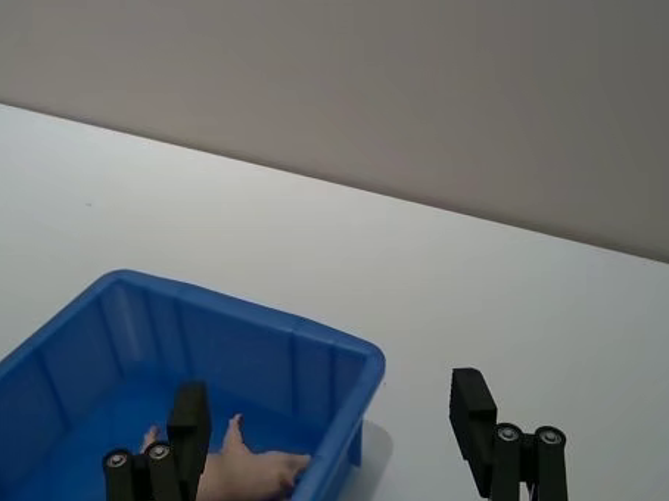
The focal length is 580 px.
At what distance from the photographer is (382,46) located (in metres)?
0.48

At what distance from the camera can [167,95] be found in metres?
0.62

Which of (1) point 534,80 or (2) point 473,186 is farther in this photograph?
(2) point 473,186

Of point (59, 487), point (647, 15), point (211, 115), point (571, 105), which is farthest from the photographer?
point (211, 115)

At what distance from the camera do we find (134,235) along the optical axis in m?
0.51

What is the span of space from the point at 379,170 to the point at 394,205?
3.9cm

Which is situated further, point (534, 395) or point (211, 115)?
point (211, 115)

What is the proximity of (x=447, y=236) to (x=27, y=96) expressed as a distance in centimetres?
56.9

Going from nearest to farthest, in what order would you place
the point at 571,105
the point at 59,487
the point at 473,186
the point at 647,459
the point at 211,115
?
the point at 59,487 → the point at 647,459 → the point at 571,105 → the point at 473,186 → the point at 211,115

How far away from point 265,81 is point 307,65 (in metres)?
0.05

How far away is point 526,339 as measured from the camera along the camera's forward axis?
404mm

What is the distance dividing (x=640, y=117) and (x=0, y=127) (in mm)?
674

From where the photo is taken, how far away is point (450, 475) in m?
0.32

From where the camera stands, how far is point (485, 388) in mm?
167

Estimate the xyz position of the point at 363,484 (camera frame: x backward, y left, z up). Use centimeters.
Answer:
(-31.6, -1.5, -12.7)

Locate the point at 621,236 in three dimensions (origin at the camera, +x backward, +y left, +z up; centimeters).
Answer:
(-48.2, -23.5, 1.2)

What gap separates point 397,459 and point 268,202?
288mm

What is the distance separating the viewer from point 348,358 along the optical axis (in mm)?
300

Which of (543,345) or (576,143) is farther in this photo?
(576,143)

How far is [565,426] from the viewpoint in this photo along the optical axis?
0.35m

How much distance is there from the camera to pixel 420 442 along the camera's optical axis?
1.111 ft

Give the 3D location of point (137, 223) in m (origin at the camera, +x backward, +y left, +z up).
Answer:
(-0.521, 0.179, 0.025)

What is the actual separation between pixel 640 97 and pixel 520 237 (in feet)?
0.46
